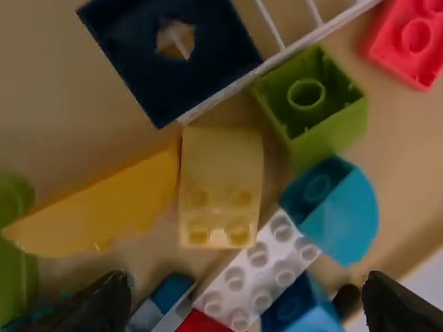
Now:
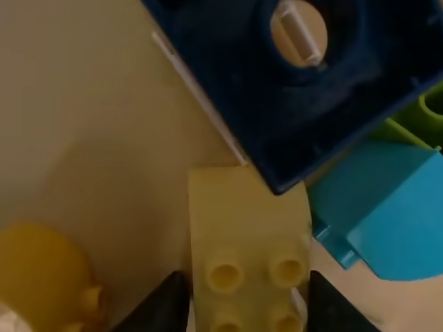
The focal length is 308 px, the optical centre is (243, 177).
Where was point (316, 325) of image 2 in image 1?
on the gripper
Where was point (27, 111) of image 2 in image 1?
[30, 68]
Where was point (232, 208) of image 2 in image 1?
[164, 149]
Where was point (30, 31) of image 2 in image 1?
[35, 11]
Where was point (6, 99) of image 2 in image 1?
[17, 58]
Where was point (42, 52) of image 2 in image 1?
[42, 27]
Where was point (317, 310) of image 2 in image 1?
on the gripper
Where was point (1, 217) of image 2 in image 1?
[9, 141]
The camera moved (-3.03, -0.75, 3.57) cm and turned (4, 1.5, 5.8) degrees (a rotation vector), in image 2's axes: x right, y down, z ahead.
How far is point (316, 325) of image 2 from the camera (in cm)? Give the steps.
Match in image 1: it moves with the camera, so can't triangulate
Estimated depth ≈ 8.0 cm
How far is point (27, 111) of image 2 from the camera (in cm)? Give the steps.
Match in image 1: (30, 68)
Lens distortion: small
Corrected for the turn = (30, 68) rotated by (-4, -1.5, -5.8) degrees = (13, 112)
Shift in x = 13 − 27 = -14 px
Pixels from centre = 13 − 243 = -230 px
Depth = (focal length × move right − pixels from centre × move ahead) / shift = (308 × (-3.03) − (-230) × 3.57) / (-14) = (-933.24 − (-821.1)) / (-14) = -112.14 / (-14) = 8.0 cm
